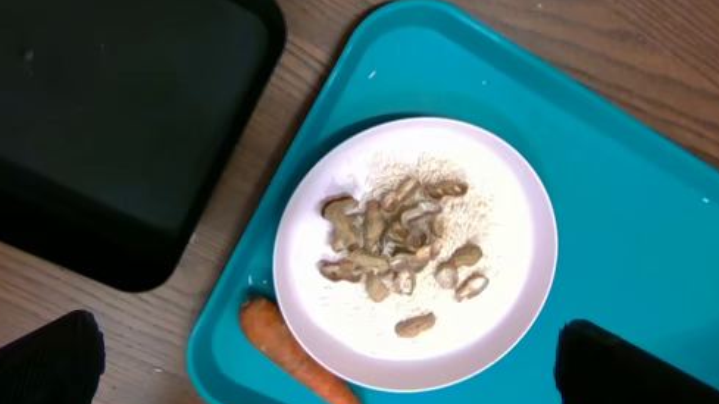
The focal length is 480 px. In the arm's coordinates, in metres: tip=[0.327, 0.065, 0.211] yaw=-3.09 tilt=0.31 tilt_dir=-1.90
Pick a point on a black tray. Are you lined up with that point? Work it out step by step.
Black tray: at (69, 52)
Going straight down, the gripper lands at: (290, 167)
Offset right in the picture ≈ -0.129 m
Offset up in the picture ≈ 0.069 m
Picture right, in the arm's axes = (cos(yaw), sin(yaw)) = (cos(-3.09), sin(-3.09)) = (-0.999, -0.052)
Picture up, in the arm's axes = (-sin(yaw), cos(yaw)) = (0.052, -0.999)
Move = offset right · picture right + offset up · picture up = -0.129 · (-0.999, -0.052) + 0.069 · (0.052, -0.999) = (0.132, -0.062) m
Target = tip + move = (0.327, 0.065) + (0.132, -0.062) = (0.459, 0.003) m
Length of the move = √(0.132² + (-0.062)²) = 0.146 m
Lined up (within 0.02 m)? 0.146 ≥ 0.02, so no
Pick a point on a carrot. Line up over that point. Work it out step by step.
Carrot: at (265, 329)
Going straight down, the gripper lands at: (290, 167)
Offset right in the picture ≈ -0.017 m
Offset up in the picture ≈ -0.099 m
Picture right, in the arm's axes = (cos(yaw), sin(yaw)) = (cos(-3.09), sin(-3.09)) = (-0.999, -0.052)
Picture up, in the arm's axes = (-sin(yaw), cos(yaw)) = (0.052, -0.999)
Move = offset right · picture right + offset up · picture up = -0.017 · (-0.999, -0.052) + (-0.099) · (0.052, -0.999) = (0.012, 0.100) m
Target = tip + move = (0.327, 0.065) + (0.012, 0.100) = (0.339, 0.165) m
Length of the move = √(0.012² + 0.100²) = 0.101 m
Lined up to begin with (within 0.02 m)? 0.101 ≥ 0.02, so no
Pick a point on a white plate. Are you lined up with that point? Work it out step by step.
White plate: at (385, 363)
Going straight down, the gripper lands at: (290, 167)
Offset right in the picture ≈ 0.065 m
Offset up in the picture ≈ -0.139 m
Picture right, in the arm's axes = (cos(yaw), sin(yaw)) = (cos(-3.09), sin(-3.09)) = (-0.999, -0.052)
Picture up, in the arm's axes = (-sin(yaw), cos(yaw)) = (0.052, -0.999)
Move = offset right · picture right + offset up · picture up = 0.065 · (-0.999, -0.052) + (-0.139) · (0.052, -0.999) = (-0.072, 0.135) m
Target = tip + move = (0.327, 0.065) + (-0.072, 0.135) = (0.255, 0.200) m
Length of the move = √((-0.072)² + 0.135²) = 0.153 m
Lined up (within 0.02 m)? 0.153 ≥ 0.02, so no
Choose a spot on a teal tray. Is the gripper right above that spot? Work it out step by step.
Teal tray: at (677, 275)
Going straight down, the gripper lands at: (290, 167)
Offset right in the picture ≈ 0.285 m
Offset up in the picture ≈ -0.086 m
Picture right, in the arm's axes = (cos(yaw), sin(yaw)) = (cos(-3.09), sin(-3.09)) = (-0.999, -0.052)
Picture up, in the arm's axes = (-sin(yaw), cos(yaw)) = (0.052, -0.999)
Move = offset right · picture right + offset up · picture up = 0.285 · (-0.999, -0.052) + (-0.086) · (0.052, -0.999) = (-0.289, 0.071) m
Target = tip + move = (0.327, 0.065) + (-0.289, 0.071) = (0.038, 0.136) m
Length of the move = √((-0.289)² + 0.071²) = 0.298 m
Lined up (within 0.02 m)? 0.298 ≥ 0.02, so no
